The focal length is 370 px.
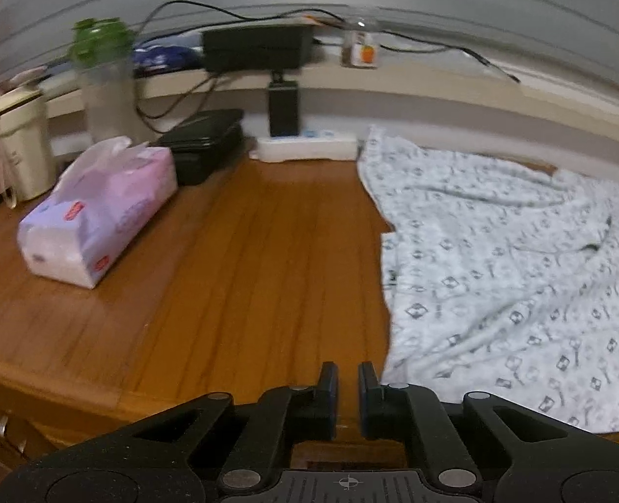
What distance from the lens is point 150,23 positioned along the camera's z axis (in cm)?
48.1

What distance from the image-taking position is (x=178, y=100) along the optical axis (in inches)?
18.25

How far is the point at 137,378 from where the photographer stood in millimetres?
201

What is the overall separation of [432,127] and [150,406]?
0.489m

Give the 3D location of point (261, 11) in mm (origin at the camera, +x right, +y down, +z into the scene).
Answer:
(-83, -366, 474)

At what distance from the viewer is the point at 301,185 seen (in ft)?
1.293

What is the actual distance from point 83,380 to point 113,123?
36.6 cm

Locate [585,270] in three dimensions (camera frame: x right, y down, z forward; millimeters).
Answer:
(247, 12, 266)

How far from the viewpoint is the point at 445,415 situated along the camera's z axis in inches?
3.03

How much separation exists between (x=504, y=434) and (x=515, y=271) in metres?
0.237

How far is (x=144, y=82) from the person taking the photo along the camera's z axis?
448 millimetres

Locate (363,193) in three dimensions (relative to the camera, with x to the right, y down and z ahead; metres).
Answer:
(0.056, -0.061, 0.381)

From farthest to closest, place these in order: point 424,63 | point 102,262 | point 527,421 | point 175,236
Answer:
point 424,63 > point 175,236 > point 102,262 > point 527,421

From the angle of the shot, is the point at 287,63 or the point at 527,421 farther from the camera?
the point at 287,63

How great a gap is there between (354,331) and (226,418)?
158 millimetres

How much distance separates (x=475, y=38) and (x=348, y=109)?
240 millimetres

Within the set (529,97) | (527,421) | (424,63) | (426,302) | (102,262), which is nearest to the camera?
(527,421)

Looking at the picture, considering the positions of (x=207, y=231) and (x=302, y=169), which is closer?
(x=207, y=231)

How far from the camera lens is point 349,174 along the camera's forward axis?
416 mm

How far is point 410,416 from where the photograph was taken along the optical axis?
0.080 m

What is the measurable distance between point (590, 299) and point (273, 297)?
0.843 feet

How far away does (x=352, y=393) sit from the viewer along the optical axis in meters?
0.192
